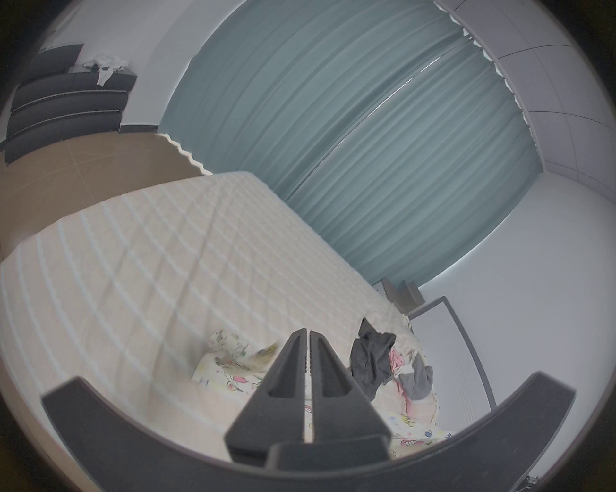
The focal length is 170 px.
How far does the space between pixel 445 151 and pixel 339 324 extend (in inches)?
61.03

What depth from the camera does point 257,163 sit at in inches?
51.74

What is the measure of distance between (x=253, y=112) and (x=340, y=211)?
1140 mm

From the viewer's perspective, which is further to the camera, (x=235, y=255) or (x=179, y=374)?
(x=235, y=255)

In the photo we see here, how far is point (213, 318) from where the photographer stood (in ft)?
1.212

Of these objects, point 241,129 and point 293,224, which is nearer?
point 293,224

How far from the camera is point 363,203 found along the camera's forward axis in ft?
4.397

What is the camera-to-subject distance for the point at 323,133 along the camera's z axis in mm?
1122

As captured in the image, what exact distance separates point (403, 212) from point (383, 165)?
44.3cm

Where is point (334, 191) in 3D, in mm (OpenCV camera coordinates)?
(221, -456, 1327)

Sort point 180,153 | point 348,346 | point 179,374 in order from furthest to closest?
point 180,153, point 348,346, point 179,374

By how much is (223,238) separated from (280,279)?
0.269 metres

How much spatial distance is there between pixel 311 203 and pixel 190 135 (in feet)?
4.784

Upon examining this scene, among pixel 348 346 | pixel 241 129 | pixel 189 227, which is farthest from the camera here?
pixel 241 129

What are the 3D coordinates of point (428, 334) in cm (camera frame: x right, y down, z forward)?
(107.8, 79.8, 117.4)

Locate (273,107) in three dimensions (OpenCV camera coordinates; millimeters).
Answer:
(-276, -1121, 1084)

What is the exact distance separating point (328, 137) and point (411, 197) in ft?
2.768

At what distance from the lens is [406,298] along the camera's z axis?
160.7 cm

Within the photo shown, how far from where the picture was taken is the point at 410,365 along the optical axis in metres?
0.720

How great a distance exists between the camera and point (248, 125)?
3.873ft

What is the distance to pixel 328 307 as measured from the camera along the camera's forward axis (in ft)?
2.469

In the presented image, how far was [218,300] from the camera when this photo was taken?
41.4 cm

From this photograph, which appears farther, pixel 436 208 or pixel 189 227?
pixel 436 208
